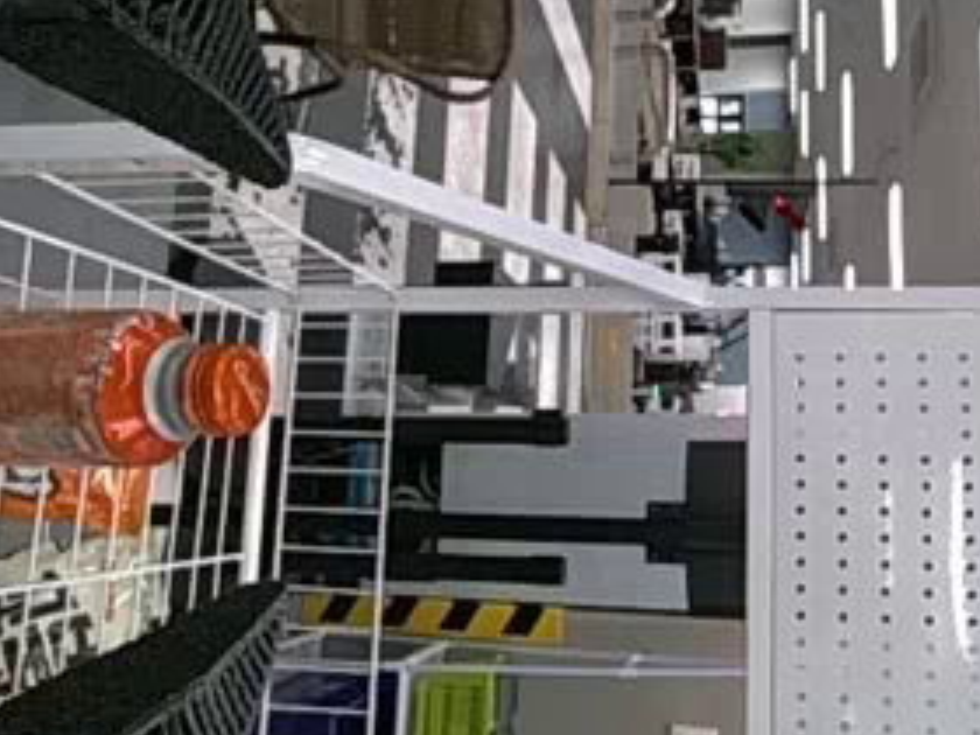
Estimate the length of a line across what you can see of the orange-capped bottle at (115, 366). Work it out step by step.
Physical span ≈ 6.0 cm
Opposite edges: (115, 313), (115, 463)
Span in the image = 463 − 313 = 150 px
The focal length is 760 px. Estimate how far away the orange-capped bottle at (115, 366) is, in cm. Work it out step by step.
Distance = focal length × physical span ÷ span in the image = 760 × 6.0 ÷ 150 = 30.4 cm
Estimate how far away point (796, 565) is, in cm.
46.8
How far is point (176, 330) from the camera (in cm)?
31.5
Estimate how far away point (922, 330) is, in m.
0.47
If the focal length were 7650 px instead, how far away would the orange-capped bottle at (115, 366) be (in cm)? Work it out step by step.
Distance = focal length × physical span ÷ span in the image = 7650 × 6.0 ÷ 150 = 306.0 cm
